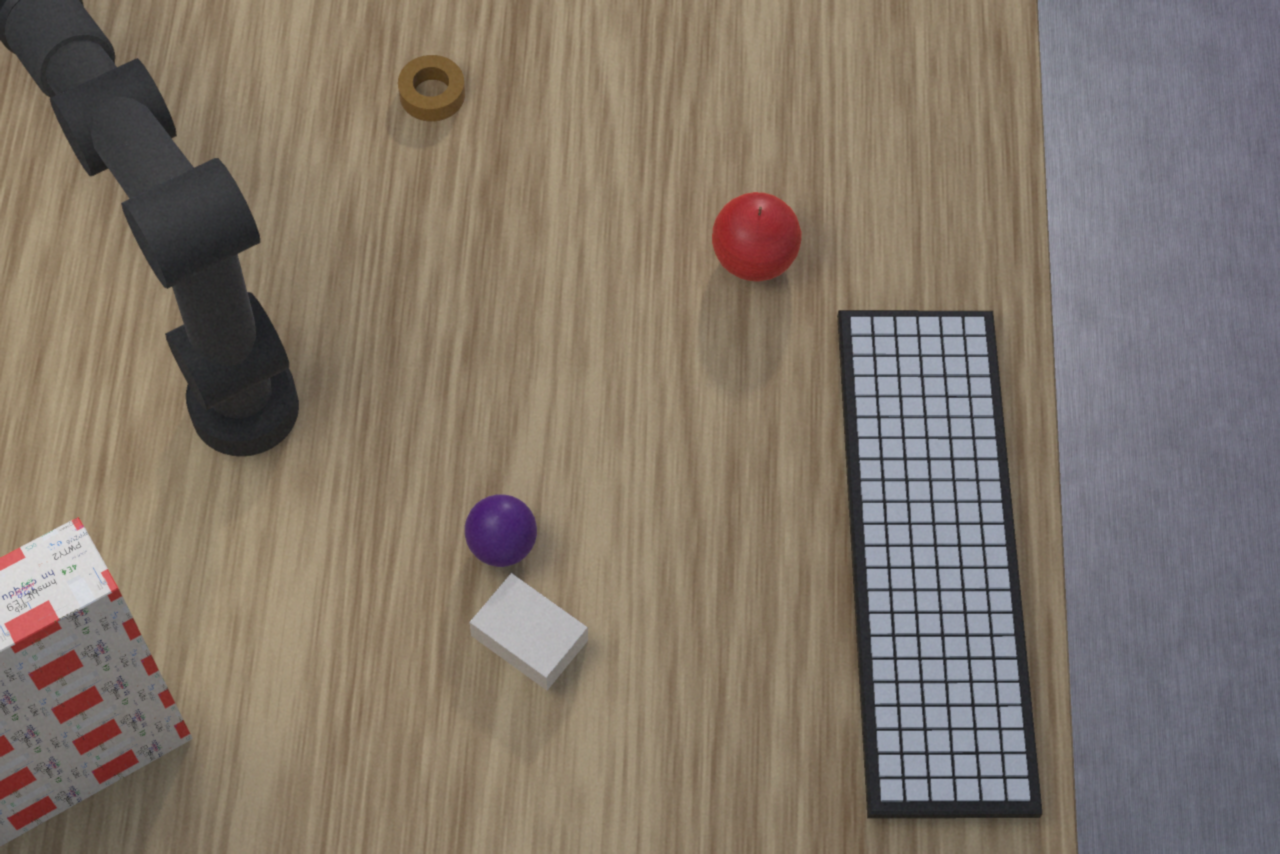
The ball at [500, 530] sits 1.7m from the camera.
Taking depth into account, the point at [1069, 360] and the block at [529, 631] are 1.3m apart.
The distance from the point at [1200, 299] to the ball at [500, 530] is 1.5m.
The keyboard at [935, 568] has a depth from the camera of 1.7m.
